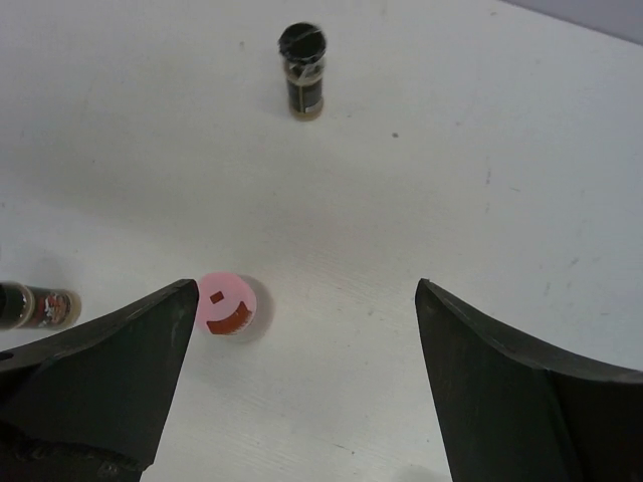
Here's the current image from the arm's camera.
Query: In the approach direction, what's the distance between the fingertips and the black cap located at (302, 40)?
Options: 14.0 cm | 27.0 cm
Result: 27.0 cm
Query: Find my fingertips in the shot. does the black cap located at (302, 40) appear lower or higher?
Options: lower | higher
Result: higher
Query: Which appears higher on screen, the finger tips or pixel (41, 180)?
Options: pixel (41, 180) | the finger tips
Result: pixel (41, 180)
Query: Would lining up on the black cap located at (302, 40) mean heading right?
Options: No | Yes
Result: No
